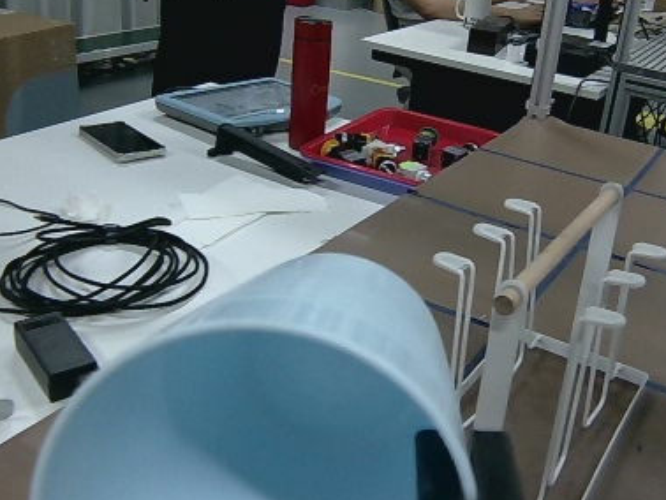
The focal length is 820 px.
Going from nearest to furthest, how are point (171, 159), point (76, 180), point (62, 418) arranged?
point (62, 418)
point (76, 180)
point (171, 159)

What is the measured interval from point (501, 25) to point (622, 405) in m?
1.73

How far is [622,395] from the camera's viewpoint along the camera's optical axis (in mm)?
708

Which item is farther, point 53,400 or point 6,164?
point 6,164

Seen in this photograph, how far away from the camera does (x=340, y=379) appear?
220mm

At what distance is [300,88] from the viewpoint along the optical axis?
1.36 meters

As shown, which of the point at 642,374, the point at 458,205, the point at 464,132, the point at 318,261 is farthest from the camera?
the point at 464,132

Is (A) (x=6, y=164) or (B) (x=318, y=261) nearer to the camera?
(B) (x=318, y=261)

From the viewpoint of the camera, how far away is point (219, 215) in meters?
1.16

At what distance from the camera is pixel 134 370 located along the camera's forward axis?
0.18 meters

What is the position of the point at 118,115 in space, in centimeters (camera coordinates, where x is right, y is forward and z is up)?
(-38.2, 149.6, 24.3)

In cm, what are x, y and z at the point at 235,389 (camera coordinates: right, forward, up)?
(-2.5, 21.5, -3.5)

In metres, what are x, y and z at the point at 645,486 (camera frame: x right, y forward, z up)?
(0.234, 0.609, -0.178)

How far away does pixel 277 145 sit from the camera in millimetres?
1394

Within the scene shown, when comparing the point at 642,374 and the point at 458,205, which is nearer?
the point at 642,374

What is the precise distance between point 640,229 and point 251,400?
911 mm

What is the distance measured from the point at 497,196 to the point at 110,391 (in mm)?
963

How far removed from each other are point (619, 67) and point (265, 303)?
1894mm

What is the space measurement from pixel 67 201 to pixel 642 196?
2.635ft

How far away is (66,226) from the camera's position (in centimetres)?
109.8

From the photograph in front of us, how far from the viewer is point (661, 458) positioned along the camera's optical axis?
63.5 cm

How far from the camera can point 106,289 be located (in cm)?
94.5

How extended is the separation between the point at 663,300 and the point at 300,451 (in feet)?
2.43
